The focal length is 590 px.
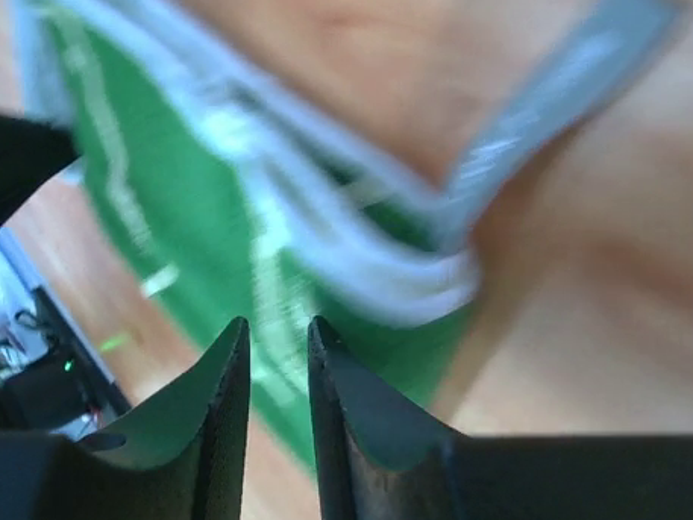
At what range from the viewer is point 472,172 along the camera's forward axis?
0.416 ft

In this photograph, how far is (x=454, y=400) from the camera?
0.170m

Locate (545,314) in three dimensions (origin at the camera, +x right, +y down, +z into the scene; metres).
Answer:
(0.044, 0.012, 0.135)

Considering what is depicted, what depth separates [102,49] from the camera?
0.678 feet

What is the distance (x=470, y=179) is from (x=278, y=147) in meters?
0.054

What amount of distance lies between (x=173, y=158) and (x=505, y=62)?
128mm

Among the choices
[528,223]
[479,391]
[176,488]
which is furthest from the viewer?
[479,391]

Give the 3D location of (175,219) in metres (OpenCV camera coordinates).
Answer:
(-0.067, -0.016, 0.223)

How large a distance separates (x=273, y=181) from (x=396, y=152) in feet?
0.109

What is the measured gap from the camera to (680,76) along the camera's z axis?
9.8cm

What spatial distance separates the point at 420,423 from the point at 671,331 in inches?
2.43

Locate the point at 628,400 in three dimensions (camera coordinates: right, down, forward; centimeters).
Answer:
(5.9, 2.9, 12.9)

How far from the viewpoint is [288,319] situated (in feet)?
0.606

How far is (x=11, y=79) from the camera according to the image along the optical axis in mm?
361

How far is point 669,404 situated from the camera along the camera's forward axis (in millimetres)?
123

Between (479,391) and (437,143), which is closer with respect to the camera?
(437,143)

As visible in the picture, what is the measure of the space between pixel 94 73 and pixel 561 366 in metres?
0.194

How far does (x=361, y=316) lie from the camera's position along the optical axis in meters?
0.154

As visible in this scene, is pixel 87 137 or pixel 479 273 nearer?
pixel 479 273

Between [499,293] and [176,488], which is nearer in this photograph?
[176,488]

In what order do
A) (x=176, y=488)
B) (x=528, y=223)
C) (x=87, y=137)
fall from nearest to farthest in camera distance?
(x=176, y=488) < (x=528, y=223) < (x=87, y=137)

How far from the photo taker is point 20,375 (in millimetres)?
476

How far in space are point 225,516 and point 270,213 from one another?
0.312 feet
